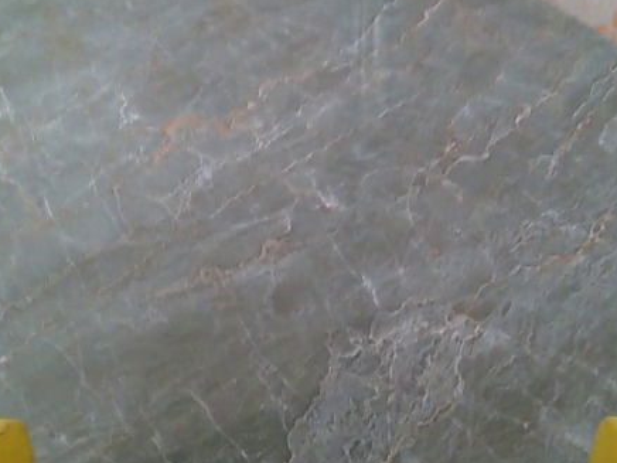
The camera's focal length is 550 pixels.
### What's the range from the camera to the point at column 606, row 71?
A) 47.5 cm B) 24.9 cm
B

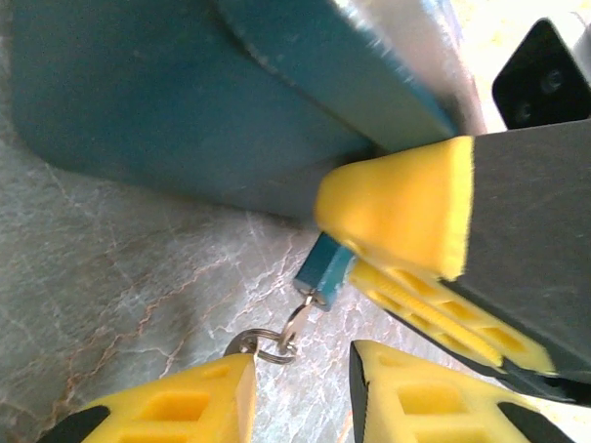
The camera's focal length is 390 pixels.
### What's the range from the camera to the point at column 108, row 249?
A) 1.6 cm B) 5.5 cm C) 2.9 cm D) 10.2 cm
D

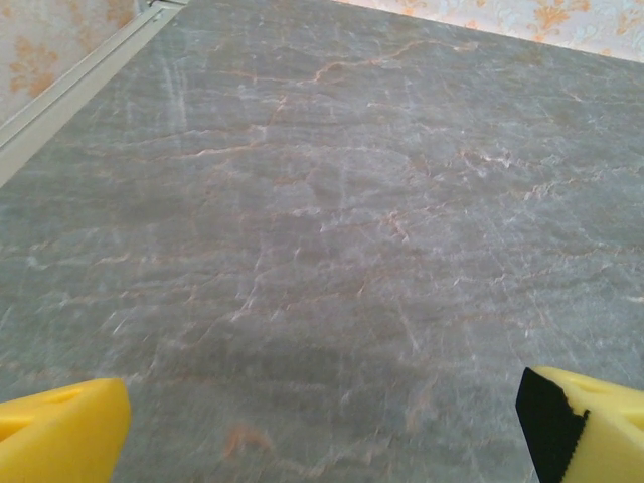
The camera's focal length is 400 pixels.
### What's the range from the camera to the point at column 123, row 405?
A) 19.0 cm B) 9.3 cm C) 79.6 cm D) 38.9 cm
B

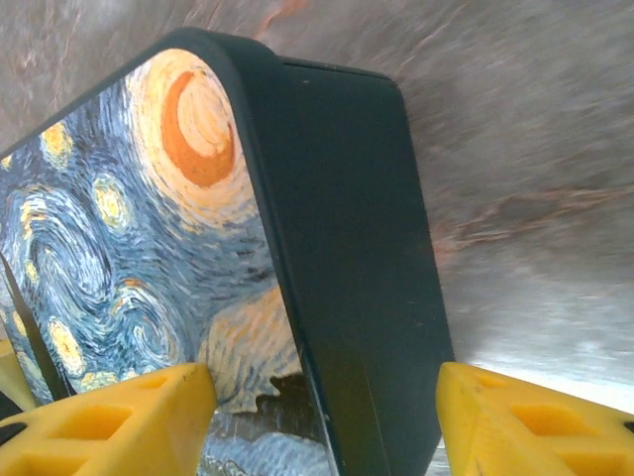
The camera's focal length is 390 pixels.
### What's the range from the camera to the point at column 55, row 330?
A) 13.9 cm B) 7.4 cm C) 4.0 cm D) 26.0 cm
A

